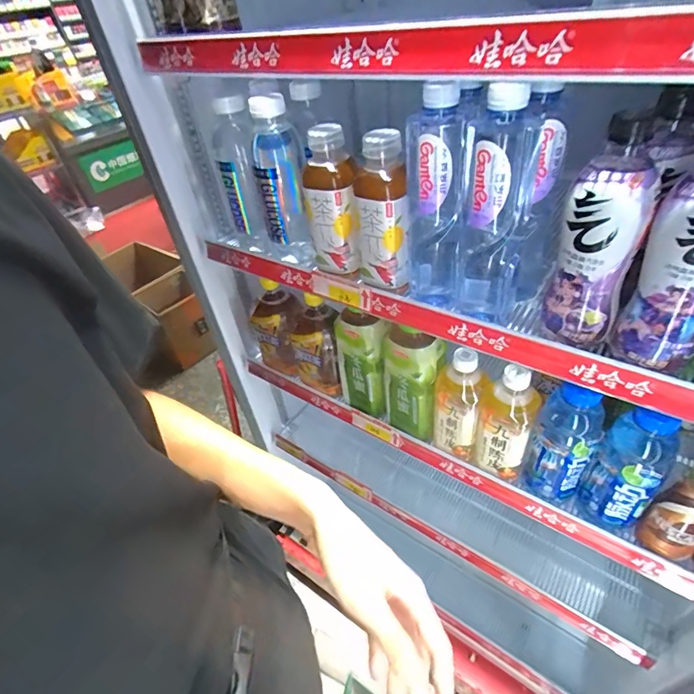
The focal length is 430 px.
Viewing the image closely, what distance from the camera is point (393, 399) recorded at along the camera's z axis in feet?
2.11

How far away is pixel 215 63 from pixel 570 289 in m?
0.44

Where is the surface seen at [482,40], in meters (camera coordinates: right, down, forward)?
(0.097, -0.220, 0.306)

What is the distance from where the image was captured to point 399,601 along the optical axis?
32.1 centimetres

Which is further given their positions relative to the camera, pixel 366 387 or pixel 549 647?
pixel 549 647

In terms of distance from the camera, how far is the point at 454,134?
0.40 m

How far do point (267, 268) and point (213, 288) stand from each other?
189 millimetres

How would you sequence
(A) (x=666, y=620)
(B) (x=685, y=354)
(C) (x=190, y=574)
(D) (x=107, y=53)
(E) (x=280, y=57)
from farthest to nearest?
(A) (x=666, y=620), (D) (x=107, y=53), (E) (x=280, y=57), (B) (x=685, y=354), (C) (x=190, y=574)

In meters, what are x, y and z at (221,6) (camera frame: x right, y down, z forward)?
(-0.135, -0.367, 0.461)

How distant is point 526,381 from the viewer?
19.94 inches

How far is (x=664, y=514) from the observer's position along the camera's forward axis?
1.566 feet

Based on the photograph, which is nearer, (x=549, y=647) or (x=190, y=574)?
(x=190, y=574)

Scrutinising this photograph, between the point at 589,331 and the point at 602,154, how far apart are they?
155 millimetres

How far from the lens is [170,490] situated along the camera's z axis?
0.29m

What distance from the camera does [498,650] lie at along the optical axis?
97.7 centimetres

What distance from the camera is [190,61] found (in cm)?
47.7

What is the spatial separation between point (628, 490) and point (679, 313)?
0.24m

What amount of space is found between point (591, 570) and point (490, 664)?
0.48m

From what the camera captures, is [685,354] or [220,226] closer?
[685,354]

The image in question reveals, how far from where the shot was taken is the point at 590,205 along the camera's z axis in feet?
1.11

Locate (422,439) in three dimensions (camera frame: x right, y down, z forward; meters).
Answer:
(0.117, 0.143, 0.660)

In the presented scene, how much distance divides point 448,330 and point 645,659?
63.1 cm

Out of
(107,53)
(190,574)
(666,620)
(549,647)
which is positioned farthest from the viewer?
(549,647)
